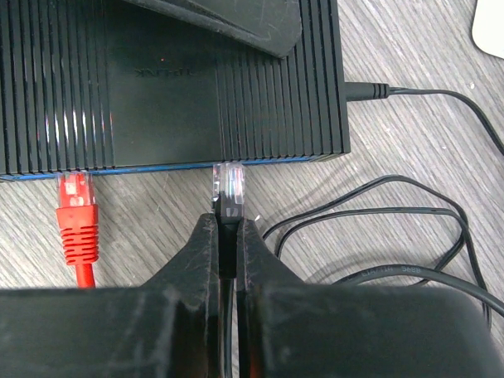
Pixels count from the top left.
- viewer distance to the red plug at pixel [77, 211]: 5.3 inches
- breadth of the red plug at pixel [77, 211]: 0.5 inches
